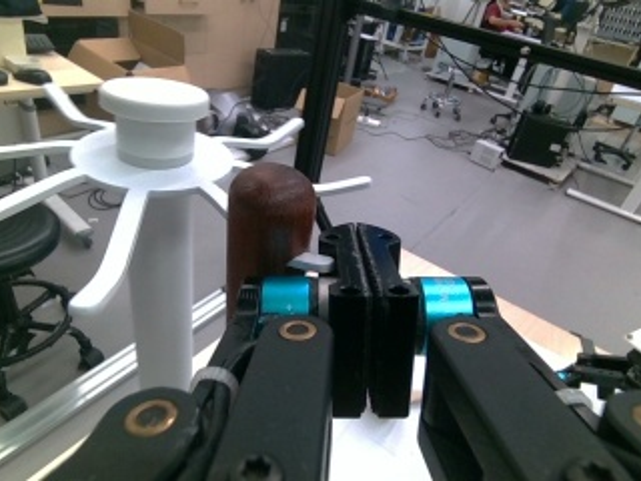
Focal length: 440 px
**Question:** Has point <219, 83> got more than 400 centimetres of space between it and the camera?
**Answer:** No.

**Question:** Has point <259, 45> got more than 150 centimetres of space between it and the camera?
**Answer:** Yes.

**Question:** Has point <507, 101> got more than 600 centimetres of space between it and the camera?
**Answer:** No.

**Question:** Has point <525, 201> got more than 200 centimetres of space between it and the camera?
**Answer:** Yes.

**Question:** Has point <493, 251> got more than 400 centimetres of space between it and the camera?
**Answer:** No.

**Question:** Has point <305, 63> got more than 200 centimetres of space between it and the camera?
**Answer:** Yes.

